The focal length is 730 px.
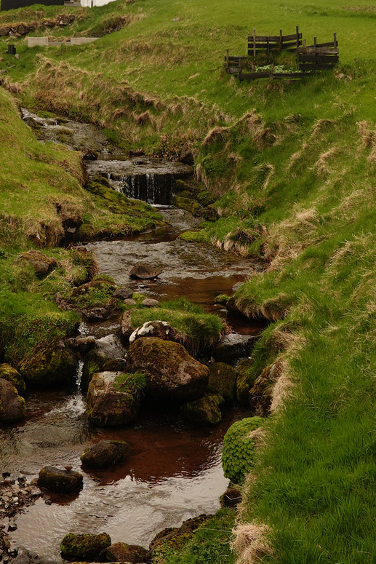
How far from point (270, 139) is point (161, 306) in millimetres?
15026

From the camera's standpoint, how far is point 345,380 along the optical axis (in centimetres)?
1411

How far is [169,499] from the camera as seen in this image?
14357mm

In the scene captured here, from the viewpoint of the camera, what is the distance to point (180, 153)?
38.9m

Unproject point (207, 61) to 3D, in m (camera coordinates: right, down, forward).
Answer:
(1.19, -13.59, 44.32)

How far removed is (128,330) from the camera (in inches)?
779

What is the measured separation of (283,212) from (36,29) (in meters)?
42.3

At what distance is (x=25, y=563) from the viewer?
40.7 feet

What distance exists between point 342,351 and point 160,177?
866 inches

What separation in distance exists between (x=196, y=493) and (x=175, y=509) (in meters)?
0.63

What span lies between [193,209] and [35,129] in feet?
43.6

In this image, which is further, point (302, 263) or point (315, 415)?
point (302, 263)

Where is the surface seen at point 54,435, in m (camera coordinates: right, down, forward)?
(-2.99, 3.39, 16.39)

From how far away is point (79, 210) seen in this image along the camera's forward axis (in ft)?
96.2

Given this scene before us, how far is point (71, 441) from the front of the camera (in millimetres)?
16195

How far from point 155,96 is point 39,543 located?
3412 centimetres

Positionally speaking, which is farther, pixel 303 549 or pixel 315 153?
pixel 315 153

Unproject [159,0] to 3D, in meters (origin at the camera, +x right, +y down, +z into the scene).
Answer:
(-2.41, -23.76, 60.30)

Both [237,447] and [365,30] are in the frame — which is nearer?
[237,447]

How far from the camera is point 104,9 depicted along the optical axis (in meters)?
61.3

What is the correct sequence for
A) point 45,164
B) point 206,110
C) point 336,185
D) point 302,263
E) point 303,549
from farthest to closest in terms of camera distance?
point 206,110
point 45,164
point 336,185
point 302,263
point 303,549

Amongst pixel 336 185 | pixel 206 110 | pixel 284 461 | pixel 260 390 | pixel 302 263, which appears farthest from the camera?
pixel 206 110

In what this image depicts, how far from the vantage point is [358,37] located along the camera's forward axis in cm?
4135
